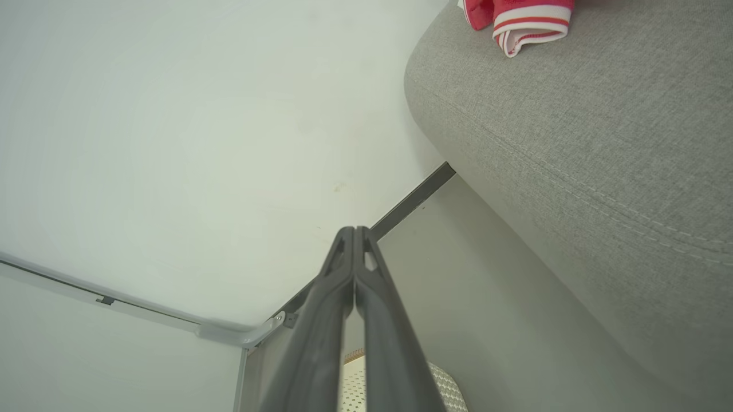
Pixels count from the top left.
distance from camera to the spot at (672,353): 173mm
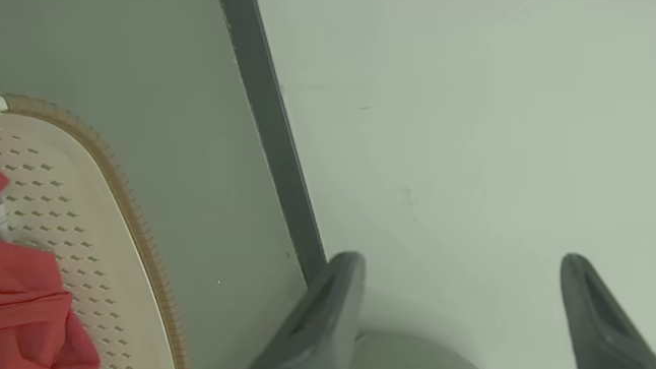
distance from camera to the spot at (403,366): 739mm
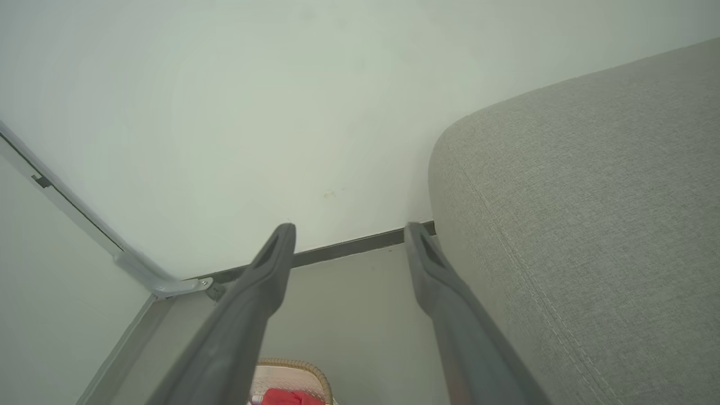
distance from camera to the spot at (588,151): 276mm
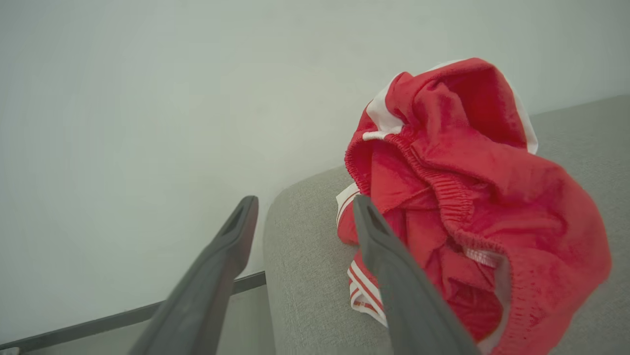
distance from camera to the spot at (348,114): 457mm
